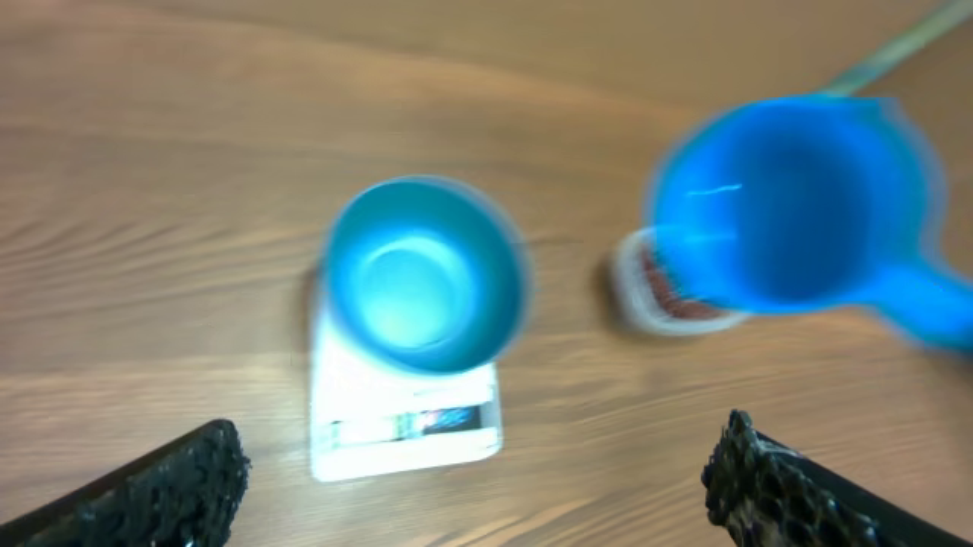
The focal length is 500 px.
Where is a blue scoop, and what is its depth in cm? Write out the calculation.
Pixel: (795, 210)
Opposite edges: (804, 312), (843, 99)
Apparent size = √((843 − 804)² + (312 − 99)²) = 217 px
Real size ≈ 8.3 cm
Distance = focal length × real size / apparent size = 500 × 8.3 / 217 = 19.1 cm
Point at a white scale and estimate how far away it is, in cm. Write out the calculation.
Pixel: (400, 420)
Opposite edges: (310, 392), (497, 392)
Apparent size = 497 − 310 = 187 px
Real size ≈ 16.3 cm
Distance = focal length × real size / apparent size = 500 × 16.3 / 187 = 43.6 cm
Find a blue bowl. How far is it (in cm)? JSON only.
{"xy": [427, 278], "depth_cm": 45.5}
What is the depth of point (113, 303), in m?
0.39
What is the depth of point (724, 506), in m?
0.10
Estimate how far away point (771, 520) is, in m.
0.08
